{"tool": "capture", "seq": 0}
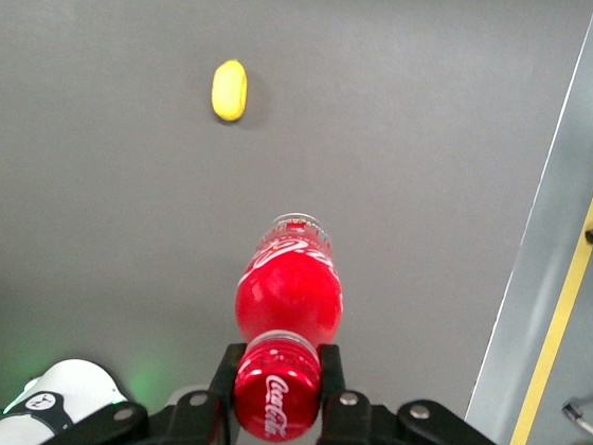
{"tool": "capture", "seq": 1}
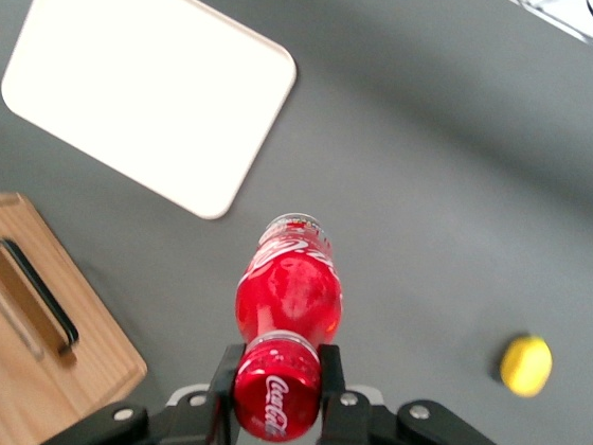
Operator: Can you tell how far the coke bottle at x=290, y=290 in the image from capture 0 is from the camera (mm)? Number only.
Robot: 163
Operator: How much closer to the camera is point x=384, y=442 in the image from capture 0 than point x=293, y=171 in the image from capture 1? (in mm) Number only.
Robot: 501
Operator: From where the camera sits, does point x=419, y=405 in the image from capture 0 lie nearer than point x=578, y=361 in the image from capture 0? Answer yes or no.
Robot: yes
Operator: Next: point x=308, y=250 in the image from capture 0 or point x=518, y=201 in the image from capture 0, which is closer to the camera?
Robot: point x=308, y=250 in the image from capture 0
